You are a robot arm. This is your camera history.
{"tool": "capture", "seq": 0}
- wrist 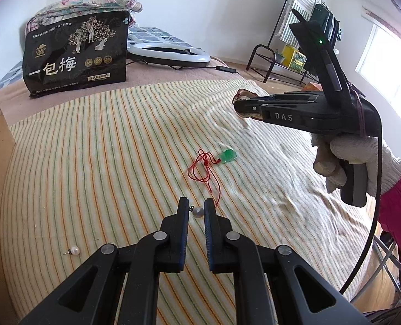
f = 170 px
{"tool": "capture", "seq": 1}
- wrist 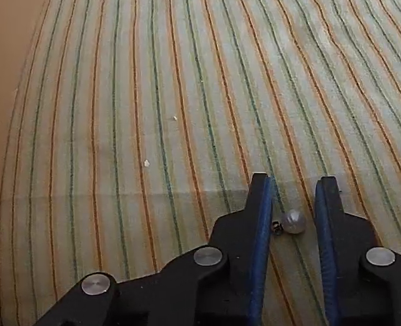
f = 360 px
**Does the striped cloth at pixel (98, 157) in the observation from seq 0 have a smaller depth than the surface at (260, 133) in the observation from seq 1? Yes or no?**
no

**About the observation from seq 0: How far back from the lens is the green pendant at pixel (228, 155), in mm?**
214

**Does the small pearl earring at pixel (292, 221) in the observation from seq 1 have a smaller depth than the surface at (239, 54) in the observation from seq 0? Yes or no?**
yes

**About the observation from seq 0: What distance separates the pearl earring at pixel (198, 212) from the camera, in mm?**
158

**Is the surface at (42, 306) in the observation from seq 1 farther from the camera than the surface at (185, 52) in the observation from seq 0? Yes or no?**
no

